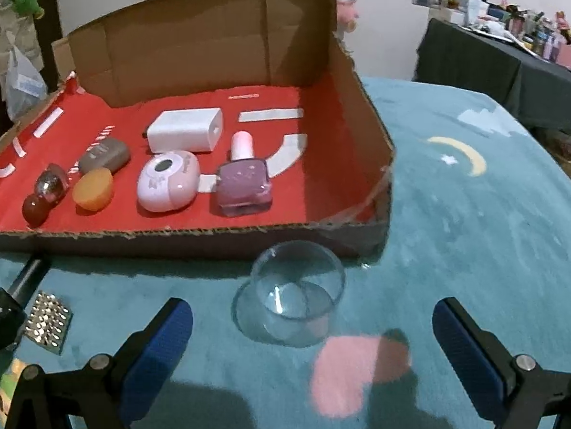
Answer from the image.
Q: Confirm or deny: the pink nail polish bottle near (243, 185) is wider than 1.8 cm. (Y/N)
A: Y
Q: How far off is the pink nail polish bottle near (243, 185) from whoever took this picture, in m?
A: 0.176 m
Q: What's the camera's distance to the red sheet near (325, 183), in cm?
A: 20.0 cm
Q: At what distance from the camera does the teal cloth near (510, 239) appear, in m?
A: 0.171 m
